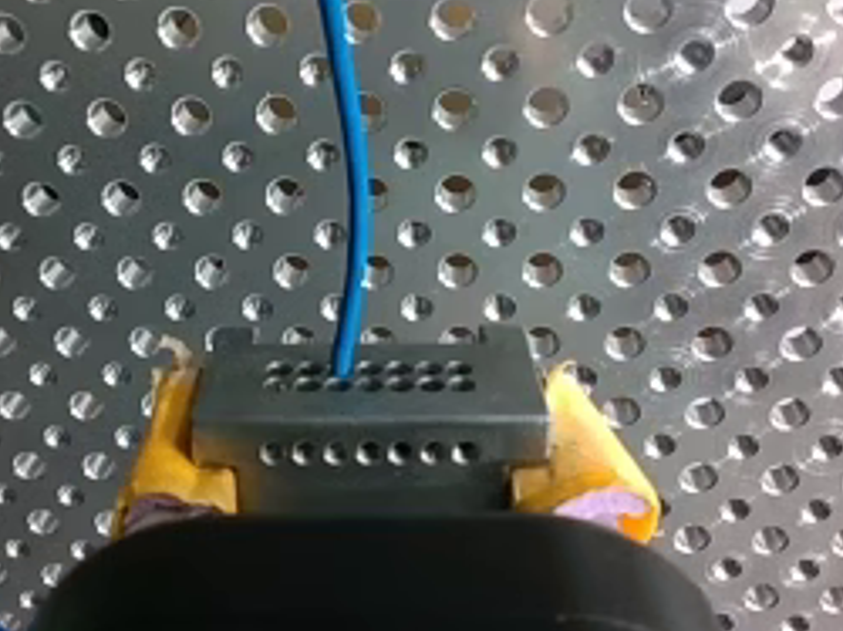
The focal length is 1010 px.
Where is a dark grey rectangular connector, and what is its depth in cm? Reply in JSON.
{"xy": [399, 436], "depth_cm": 11.6}
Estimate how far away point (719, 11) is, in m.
0.210
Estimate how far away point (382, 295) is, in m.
0.249
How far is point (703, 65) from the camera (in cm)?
21.6
